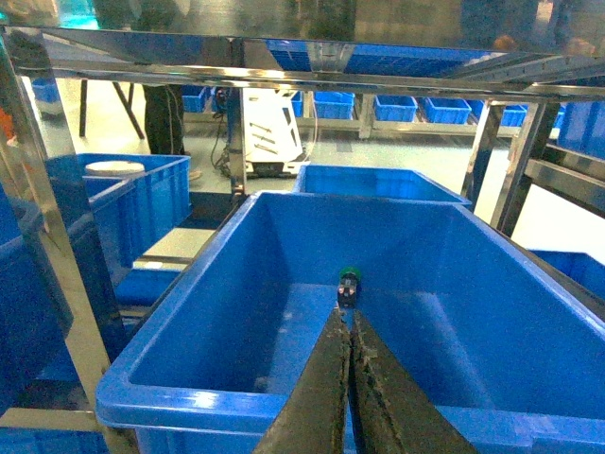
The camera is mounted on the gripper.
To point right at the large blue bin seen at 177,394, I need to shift 8.4cm to the left and 11.3cm down.
